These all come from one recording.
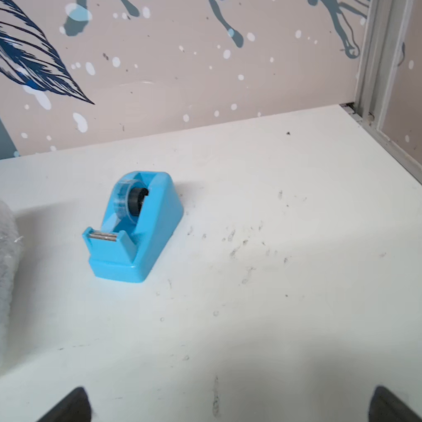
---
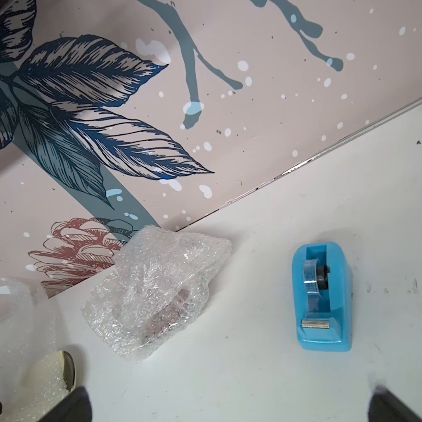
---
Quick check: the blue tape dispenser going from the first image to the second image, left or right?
right
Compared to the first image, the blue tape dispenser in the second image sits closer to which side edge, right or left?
right
